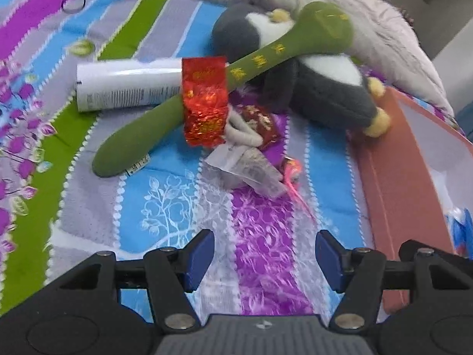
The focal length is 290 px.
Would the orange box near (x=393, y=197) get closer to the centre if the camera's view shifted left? no
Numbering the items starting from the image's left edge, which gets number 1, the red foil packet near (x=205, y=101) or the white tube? the white tube
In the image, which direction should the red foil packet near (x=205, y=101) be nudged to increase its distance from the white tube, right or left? right
